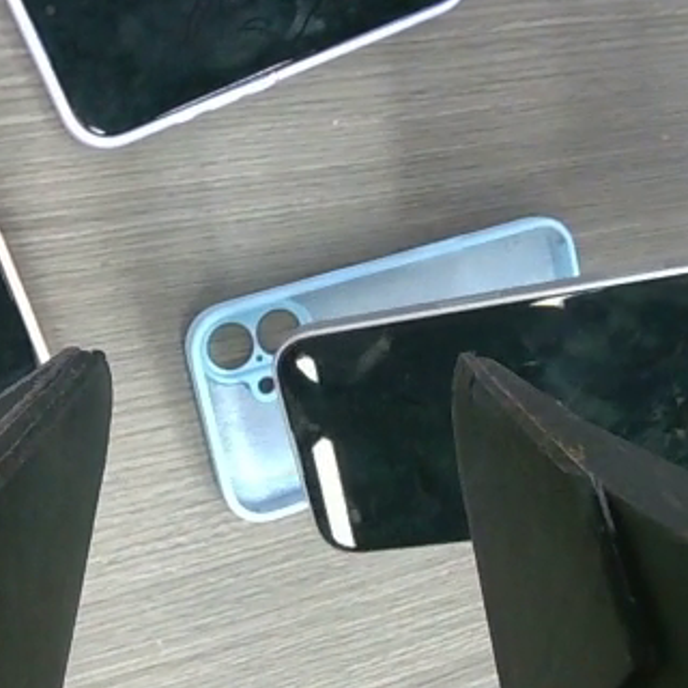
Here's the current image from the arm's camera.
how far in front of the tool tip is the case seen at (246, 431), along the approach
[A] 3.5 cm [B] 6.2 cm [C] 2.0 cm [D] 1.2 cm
[B] 6.2 cm
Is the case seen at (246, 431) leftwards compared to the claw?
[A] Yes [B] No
[A] Yes
